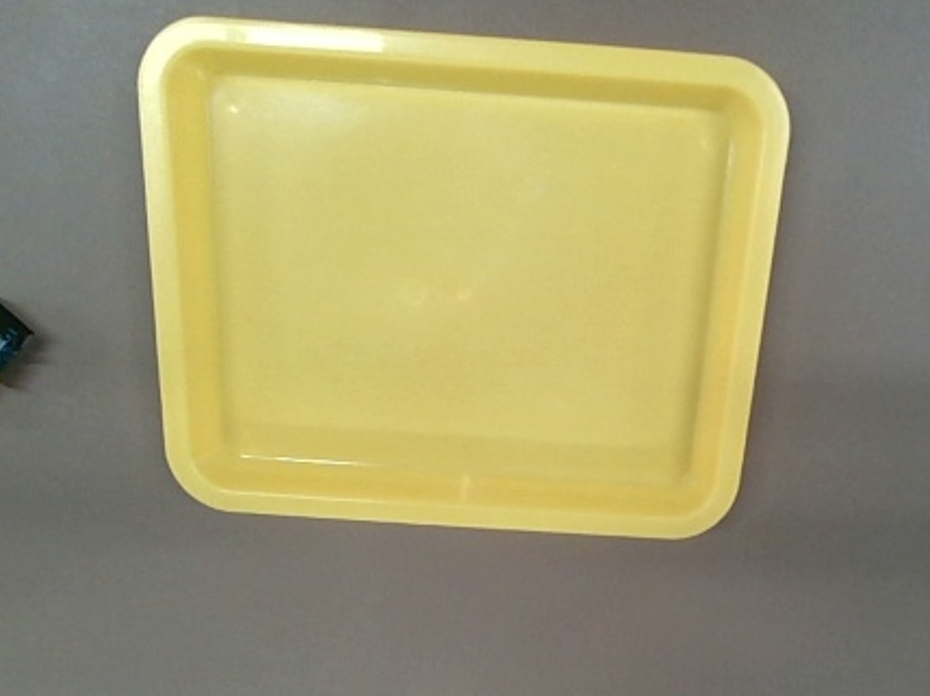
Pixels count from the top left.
Prompt: What's the distance to the yellow tray from the camera position? A rough figure will do. Say it as you would aloud.
Response: forty-eight centimetres

Prompt: For my lab report, what is the width of the yellow tray? A rough figure will do. Say it as you would aloud.
Response: thirty-four centimetres

